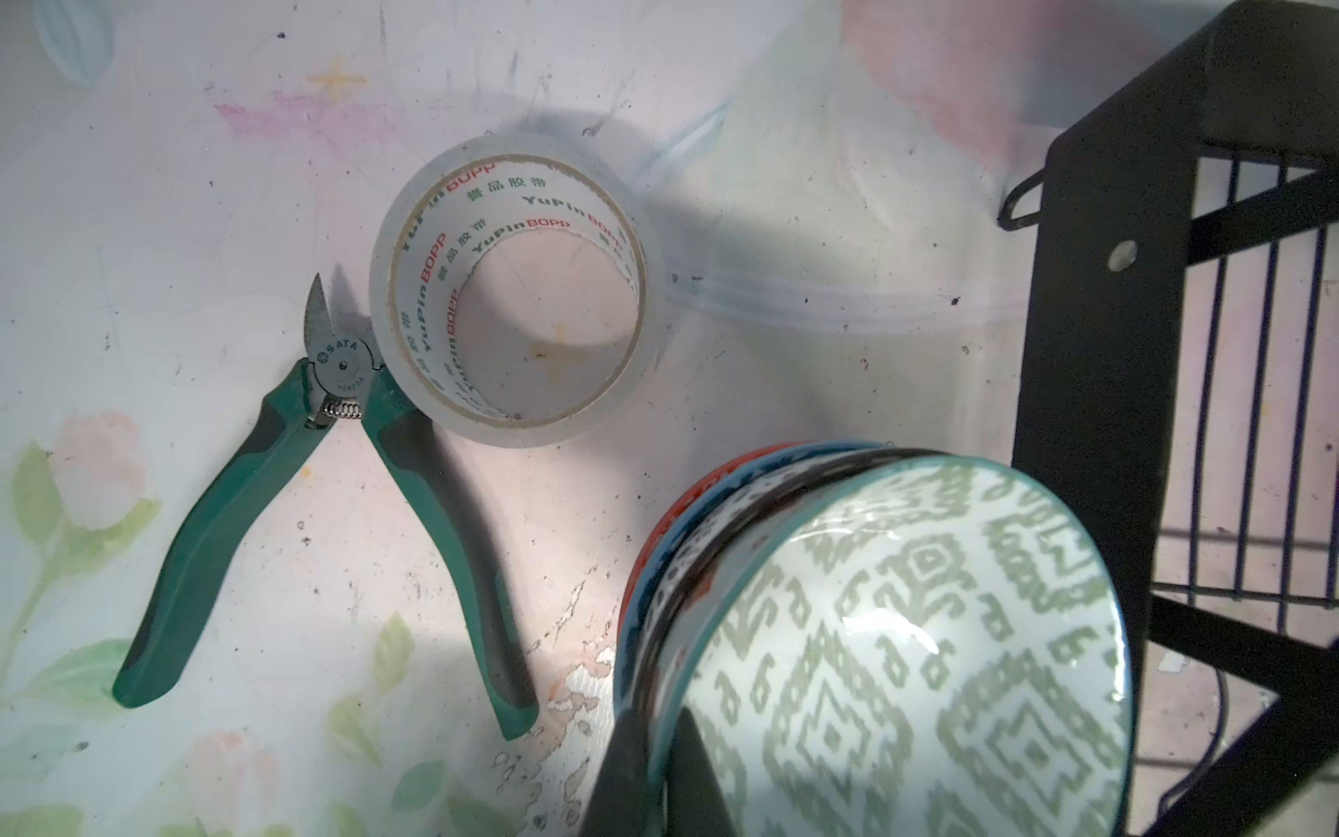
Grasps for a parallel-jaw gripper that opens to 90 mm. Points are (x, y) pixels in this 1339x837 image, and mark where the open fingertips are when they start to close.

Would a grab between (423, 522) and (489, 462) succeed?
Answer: No

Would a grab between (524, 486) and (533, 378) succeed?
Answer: Yes

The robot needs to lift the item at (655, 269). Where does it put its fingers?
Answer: [[425, 425], [489, 363]]

